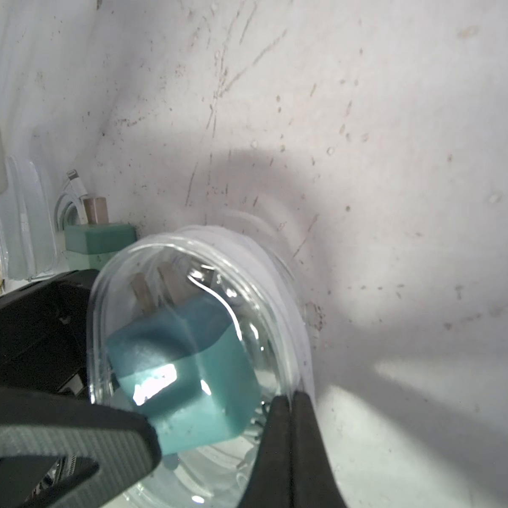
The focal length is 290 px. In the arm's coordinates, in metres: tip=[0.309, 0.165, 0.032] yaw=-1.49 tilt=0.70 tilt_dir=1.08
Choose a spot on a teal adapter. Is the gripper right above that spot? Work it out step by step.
Teal adapter: pixel (189, 374)
Going straight down, the gripper lands at: (318, 383)
Offset right in the picture ~ -0.025 m
Offset up in the picture ~ 0.013 m
Picture right, in the arm's axes = (cos(yaw), sin(yaw)) = (cos(-1.49), sin(-1.49)) = (0.081, -0.997)
Picture up, in the arm's axes = (-sin(yaw), cos(yaw)) = (0.997, 0.081)
Move = offset right * picture right + offset up * picture up = -0.025 * (0.081, -0.997) + 0.013 * (0.997, 0.081) = (0.011, 0.026) m
Goal = tip + move = (0.309, 0.165) + (0.011, 0.026) = (0.320, 0.191) m
Distance to move = sqrt(0.011**2 + 0.026**2) = 0.028 m
Lined up (within 0.02 m)? 0.028 >= 0.02, so no
